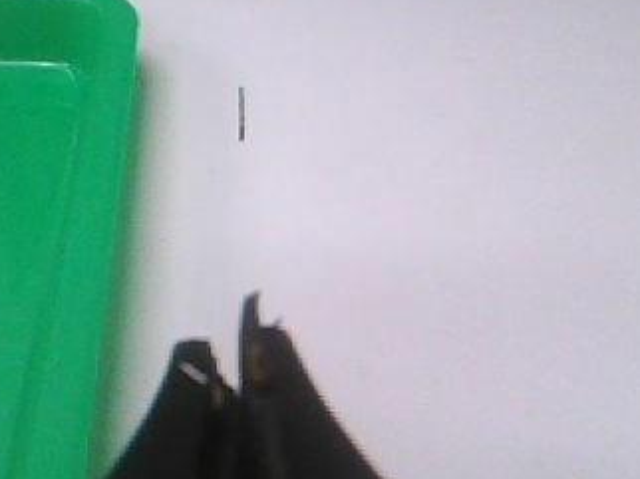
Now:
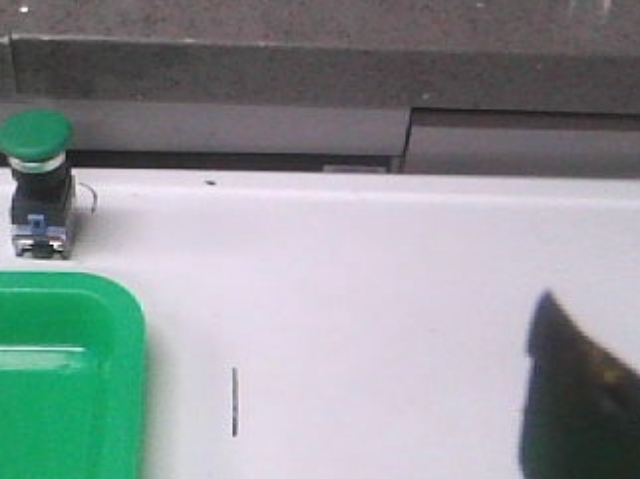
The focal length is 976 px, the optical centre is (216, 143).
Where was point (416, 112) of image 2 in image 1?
out of view
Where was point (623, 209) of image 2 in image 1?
out of view
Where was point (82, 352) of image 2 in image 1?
[64, 67]
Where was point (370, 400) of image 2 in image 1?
[397, 114]
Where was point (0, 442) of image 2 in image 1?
out of view
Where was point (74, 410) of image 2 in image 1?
[57, 116]
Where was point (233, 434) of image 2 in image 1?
[240, 139]
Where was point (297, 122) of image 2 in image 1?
out of view
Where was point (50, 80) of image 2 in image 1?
out of view
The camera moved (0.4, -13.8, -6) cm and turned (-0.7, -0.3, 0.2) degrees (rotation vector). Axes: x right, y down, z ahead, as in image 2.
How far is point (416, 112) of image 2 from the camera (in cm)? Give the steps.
In image 1: out of view, so can't triangulate
Depth ≈ 56.9 cm
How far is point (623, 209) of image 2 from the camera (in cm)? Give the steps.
In image 1: out of view, so can't triangulate
Depth ≈ 57.5 cm
